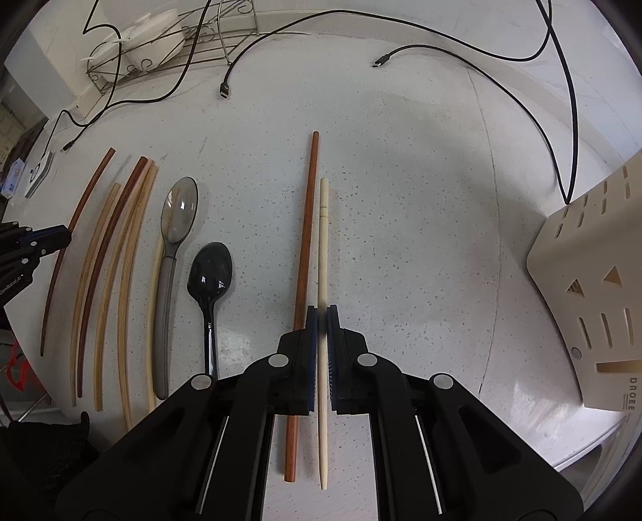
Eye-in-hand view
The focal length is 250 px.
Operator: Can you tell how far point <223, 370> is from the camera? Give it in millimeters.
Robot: 135 mm.
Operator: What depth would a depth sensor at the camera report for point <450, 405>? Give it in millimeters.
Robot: 54 mm.
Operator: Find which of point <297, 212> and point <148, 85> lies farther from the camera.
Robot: Point <148, 85>.
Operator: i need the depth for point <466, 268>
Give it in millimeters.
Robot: 147 mm.
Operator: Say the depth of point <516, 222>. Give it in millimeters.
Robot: 155 mm.
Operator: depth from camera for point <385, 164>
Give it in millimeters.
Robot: 170 mm.
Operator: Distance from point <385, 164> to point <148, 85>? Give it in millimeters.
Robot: 351 mm.
